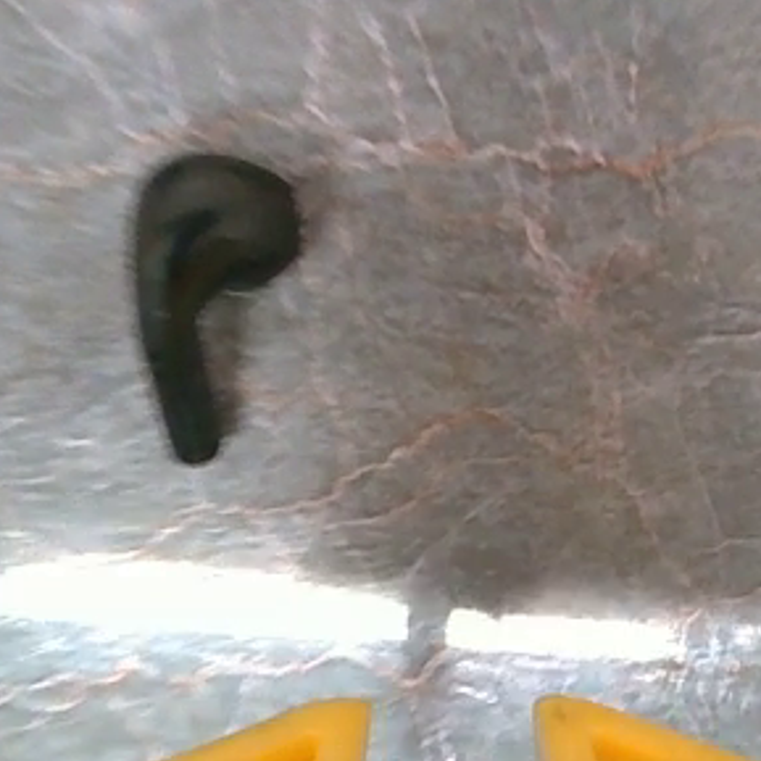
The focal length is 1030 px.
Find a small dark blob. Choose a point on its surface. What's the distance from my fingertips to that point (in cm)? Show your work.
Where the fingertips would meet: pixel (459, 744), depth ≈ 9.3 cm
Small dark blob: pixel (219, 227), depth ≈ 9.7 cm
Forward = object depth − fingertip depth = 9.7 − 9.3 = 0.4 cm
Right of the fingertips ≈ -2.3 cm
Down from the fingertips ≈ -4.7 cm
Straight-line distance = √(forward² + right² + down²) = √(0.4² + (-2.3)² + (-4.7)²) = 5.2 cm
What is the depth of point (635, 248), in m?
0.104
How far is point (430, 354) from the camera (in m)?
0.109
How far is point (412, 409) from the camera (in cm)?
11.0
